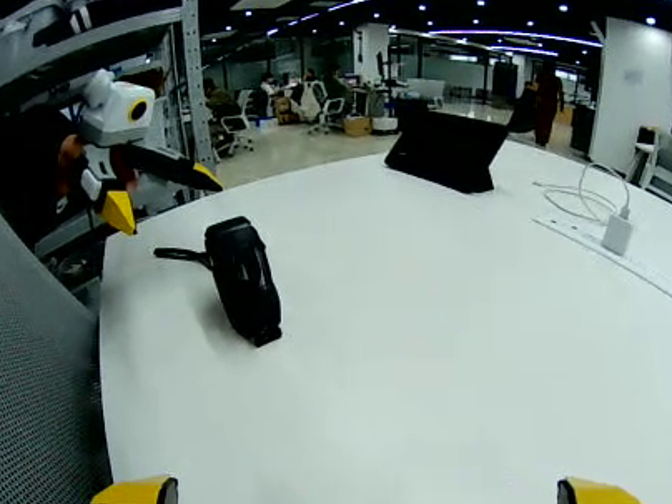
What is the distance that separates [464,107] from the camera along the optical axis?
5313 millimetres

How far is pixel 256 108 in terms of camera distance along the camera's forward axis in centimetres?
555.4

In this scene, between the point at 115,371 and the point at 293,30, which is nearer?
the point at 115,371

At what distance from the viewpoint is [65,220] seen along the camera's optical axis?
887mm

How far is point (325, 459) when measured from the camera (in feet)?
0.609

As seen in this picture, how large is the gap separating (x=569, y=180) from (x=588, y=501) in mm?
819

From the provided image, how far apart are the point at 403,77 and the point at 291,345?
6.341m

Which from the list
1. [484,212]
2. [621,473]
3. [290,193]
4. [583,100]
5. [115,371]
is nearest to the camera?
[621,473]

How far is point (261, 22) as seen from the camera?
540.6 cm

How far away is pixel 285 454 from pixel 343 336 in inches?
4.50

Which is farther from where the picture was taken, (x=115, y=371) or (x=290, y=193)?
(x=290, y=193)

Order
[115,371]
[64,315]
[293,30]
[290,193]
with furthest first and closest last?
[293,30]
[290,193]
[64,315]
[115,371]

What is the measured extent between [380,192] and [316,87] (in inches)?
201.52

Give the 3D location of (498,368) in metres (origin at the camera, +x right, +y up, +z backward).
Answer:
(0.124, -0.085, -0.238)

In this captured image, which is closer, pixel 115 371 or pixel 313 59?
pixel 115 371

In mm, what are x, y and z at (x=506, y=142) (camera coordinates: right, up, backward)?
(541, 381, -1022)

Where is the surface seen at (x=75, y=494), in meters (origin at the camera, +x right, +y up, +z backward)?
(-0.181, -0.148, -0.145)

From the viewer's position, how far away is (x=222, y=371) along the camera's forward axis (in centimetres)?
25.5

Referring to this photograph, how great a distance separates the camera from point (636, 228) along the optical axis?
470mm

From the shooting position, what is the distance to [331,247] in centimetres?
41.9

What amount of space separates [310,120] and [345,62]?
1837mm

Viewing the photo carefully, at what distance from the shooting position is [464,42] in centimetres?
548.1

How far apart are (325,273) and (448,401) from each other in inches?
7.59
